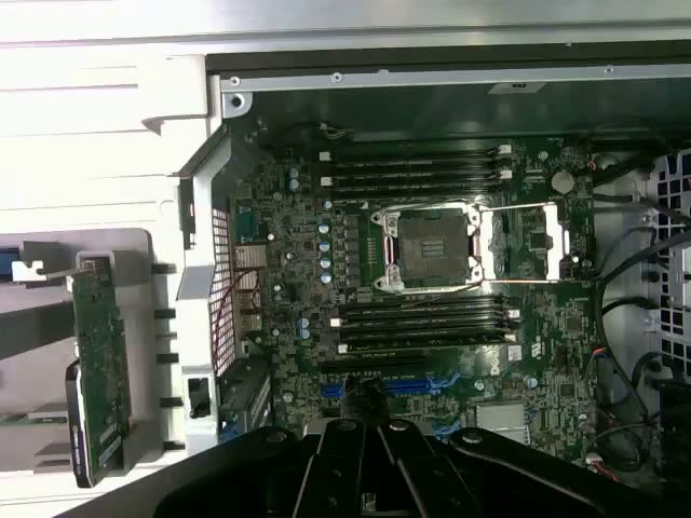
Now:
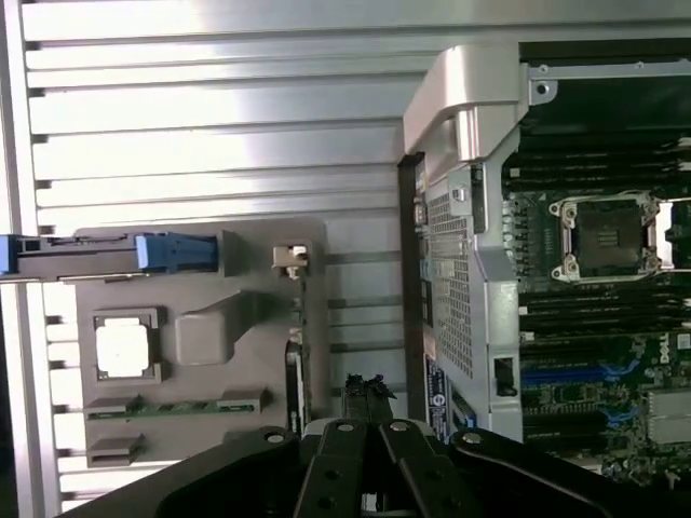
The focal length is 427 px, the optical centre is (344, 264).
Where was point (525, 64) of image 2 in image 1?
[216, 76]
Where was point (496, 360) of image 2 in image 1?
[190, 381]
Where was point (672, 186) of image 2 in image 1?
[500, 194]
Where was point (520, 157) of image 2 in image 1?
[337, 164]
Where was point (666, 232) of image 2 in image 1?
[490, 241]
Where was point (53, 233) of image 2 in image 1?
out of view
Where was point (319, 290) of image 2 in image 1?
[141, 300]
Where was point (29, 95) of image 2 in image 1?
out of view
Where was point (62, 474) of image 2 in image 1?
out of view
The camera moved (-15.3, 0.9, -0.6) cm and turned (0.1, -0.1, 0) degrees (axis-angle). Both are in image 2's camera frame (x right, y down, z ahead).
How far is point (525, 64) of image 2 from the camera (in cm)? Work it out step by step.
In image 1: (216, 76)
Lens distortion: small
Corrected for the turn = (216, 76) rotated by (-0.1, 0.1, 0) degrees = (217, 77)
Parallax in x = 217 - 525 = -308 px
Pixels from centre = 217 - 344 = -127 px
Depth = (focal length × move right - pixels from centre × move ahead) / parallax = (427 × (-15.3) - (-127) × (-0.6)) / (-308) = (-6533.1 - 76.2) / (-308) = -6609.3 / (-308) = 21.5 cm
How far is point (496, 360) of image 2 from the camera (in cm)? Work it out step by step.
In image 1: (190, 381)
Lens distortion: small
Corrected for the turn = (190, 381) rotated by (-0.1, 0.1, 0) degrees = (191, 382)
Parallax in x = 191 - 496 = -305 px
Pixels from centre = 191 - 344 = -153 px
Depth = (focal length × move right - pixels from centre × move ahead) / parallax = (427 × (-15.3) - (-153) × (-0.6)) / (-305) = (-6533.1 - 91.8) / (-305) = -6624.9 / (-305) = 21.7 cm
